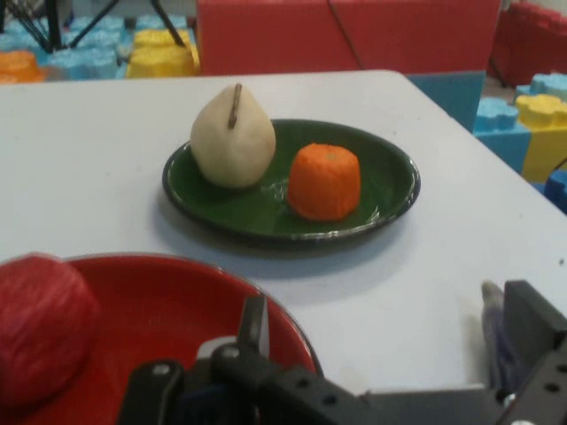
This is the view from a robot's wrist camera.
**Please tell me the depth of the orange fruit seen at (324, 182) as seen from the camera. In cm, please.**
43.9 cm

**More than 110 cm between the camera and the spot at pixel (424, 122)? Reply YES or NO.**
NO

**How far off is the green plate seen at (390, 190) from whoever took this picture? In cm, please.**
48.5 cm

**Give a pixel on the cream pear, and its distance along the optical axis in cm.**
(232, 137), 45.7 cm

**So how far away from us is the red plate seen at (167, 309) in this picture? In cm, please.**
34.9 cm

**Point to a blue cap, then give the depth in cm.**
not in the image

